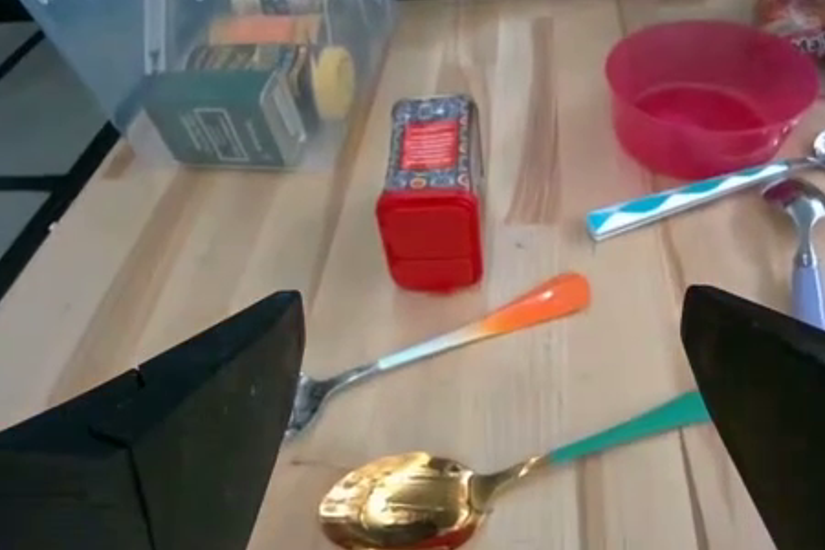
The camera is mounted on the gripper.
To crop the gold-bowled spoon at pixel (407, 505) out of this picture while leaving the striped teal-and-white handle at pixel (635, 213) in, which edge, left or right, should the crop come from?
left

Between the striped teal-and-white handle and the gold-bowled spoon at pixel (407, 505), which would max() with key set to pixel x return, the gold-bowled spoon at pixel (407, 505) or the striped teal-and-white handle?
the striped teal-and-white handle

Using a depth slice that isolates whichever of the gold-bowled spoon at pixel (407, 505) and the striped teal-and-white handle is nearer, would the slice exclude the striped teal-and-white handle?
yes

If the two objects were slid sideways until they lined up along the camera's line of sight, which would be blocked from view, the striped teal-and-white handle or the gold-bowled spoon at pixel (407, 505)?
the striped teal-and-white handle

